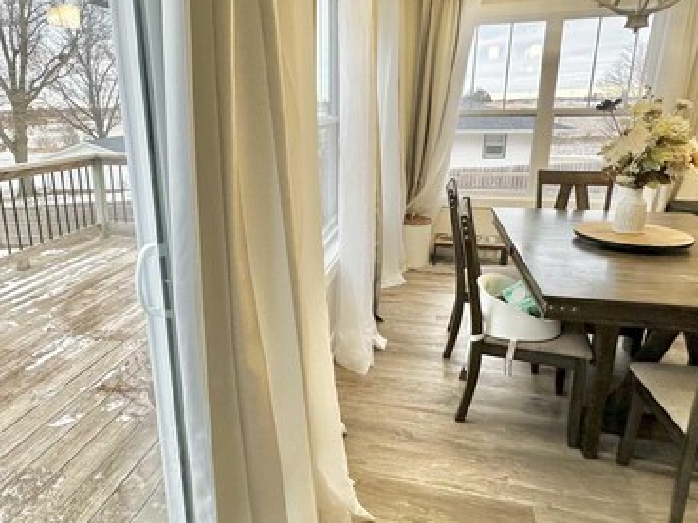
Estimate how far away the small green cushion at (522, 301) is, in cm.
227.5
